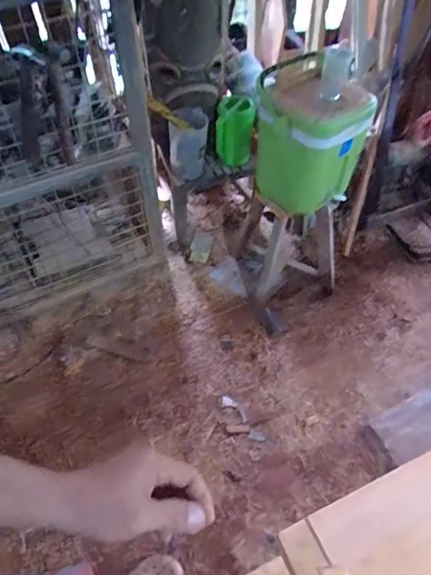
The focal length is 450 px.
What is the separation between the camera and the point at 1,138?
1276mm

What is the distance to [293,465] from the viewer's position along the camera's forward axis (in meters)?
1.443

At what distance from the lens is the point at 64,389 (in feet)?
5.293

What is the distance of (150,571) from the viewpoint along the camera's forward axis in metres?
1.217

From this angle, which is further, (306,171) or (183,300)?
(183,300)

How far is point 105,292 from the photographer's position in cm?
174.8

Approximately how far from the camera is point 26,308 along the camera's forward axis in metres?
1.651

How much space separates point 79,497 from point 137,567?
3.397 feet

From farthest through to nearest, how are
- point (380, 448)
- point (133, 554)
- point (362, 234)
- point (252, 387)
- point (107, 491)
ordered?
point (362, 234) → point (252, 387) → point (133, 554) → point (380, 448) → point (107, 491)

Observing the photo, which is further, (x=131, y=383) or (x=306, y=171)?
(x=131, y=383)

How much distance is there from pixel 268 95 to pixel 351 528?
113.5 cm

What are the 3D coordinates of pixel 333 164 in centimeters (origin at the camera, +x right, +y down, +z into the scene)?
(34.7, -36.1, 131.6)

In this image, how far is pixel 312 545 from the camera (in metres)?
0.495

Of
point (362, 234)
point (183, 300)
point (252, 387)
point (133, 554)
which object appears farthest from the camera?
point (362, 234)

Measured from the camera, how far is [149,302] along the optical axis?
1784mm

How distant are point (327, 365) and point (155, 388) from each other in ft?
2.078

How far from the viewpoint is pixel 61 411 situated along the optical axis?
1.576 m

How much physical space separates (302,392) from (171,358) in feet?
1.613

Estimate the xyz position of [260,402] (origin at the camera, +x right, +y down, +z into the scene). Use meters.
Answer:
(0.159, 0.404, 1.570)

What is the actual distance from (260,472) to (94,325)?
2.670ft

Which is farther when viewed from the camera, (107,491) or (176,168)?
(176,168)

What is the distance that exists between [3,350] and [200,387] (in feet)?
2.412

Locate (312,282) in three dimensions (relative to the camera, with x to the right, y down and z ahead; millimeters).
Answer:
(396, -21, 1834)
